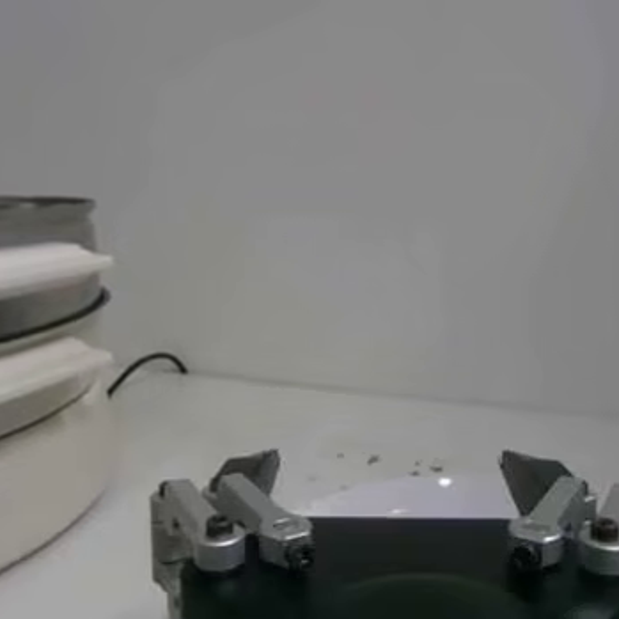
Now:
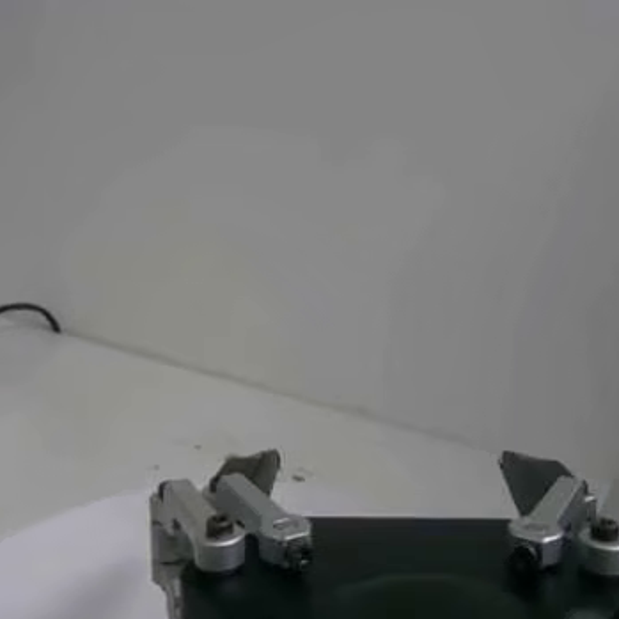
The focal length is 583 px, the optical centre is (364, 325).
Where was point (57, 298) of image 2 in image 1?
[185, 343]
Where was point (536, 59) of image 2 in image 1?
[591, 39]
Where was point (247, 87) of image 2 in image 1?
[320, 122]
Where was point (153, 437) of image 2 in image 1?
[302, 453]
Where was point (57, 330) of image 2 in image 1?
[185, 372]
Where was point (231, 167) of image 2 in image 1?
[318, 197]
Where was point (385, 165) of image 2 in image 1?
[461, 168]
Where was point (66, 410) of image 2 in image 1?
[221, 442]
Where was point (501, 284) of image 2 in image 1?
[592, 258]
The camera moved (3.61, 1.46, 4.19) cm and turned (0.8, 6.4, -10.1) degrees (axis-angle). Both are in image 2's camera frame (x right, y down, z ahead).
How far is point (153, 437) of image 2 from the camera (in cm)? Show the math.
Match in image 1: (302, 453)
Lens distortion: small
Corrected for the turn = (302, 453) rotated by (-0.8, -6.4, 10.1) degrees = (212, 445)
Parallax in x = 212 - 153 = 59 px
Pixels from centre = 212 - 364 = -152 px
Depth = (focal length · move right - pixels from centre · move ahead) / parallax = (583 · 3.61 - (-152) · 4.19) / 59 = (2104.63 - (-636.88)) / 59 = 2741.51 / 59 = 46.5 cm
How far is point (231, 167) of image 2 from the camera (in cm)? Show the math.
Match in image 1: (318, 197)
Lens distortion: small
Corrected for the turn = (318, 197) rotated by (-0.8, -6.4, 10.1) degrees = (275, 192)
Parallax in x = 275 - 231 = 44 px
Pixels from centre = 275 - 364 = -89 px
Depth = (focal length · move right - pixels from centre · move ahead) / parallax = (583 · 3.61 - (-89) · 4.19) / 44 = (2104.63 - (-372.91)) / 44 = 2477.54 / 44 = 56.3 cm
